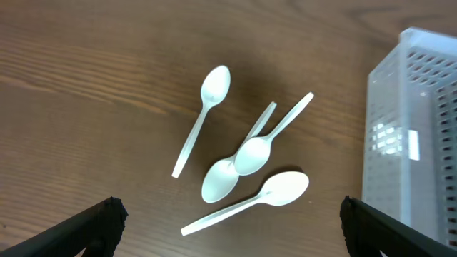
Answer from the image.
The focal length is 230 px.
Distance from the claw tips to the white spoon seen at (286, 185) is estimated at 21.1 cm.
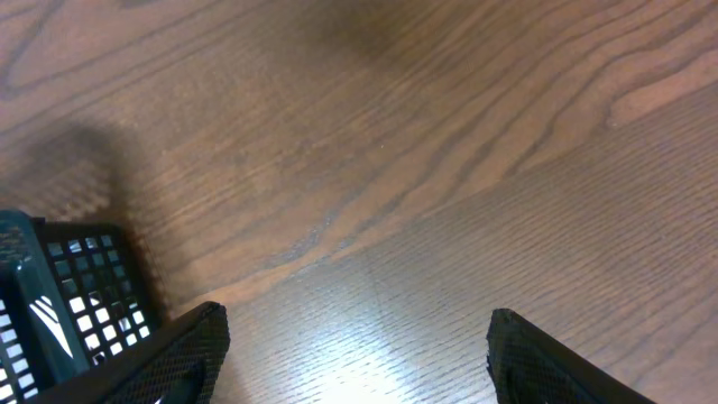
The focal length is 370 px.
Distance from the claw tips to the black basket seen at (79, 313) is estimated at 20.8 cm.
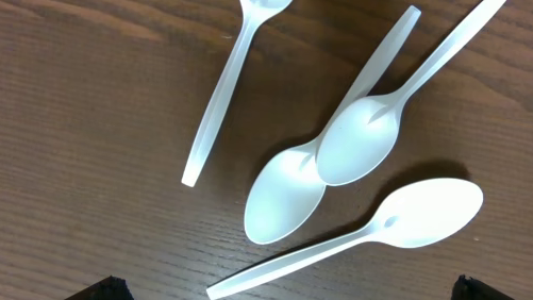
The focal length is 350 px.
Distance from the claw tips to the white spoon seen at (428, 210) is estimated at 13.0 cm.
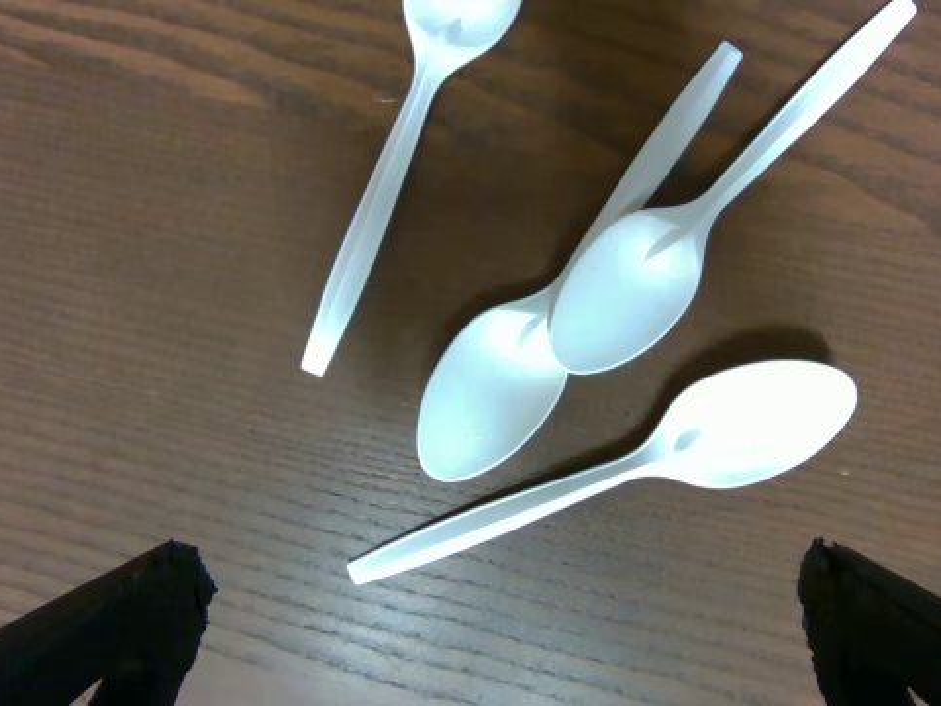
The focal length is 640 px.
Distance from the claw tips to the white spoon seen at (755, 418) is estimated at 13.0 cm.
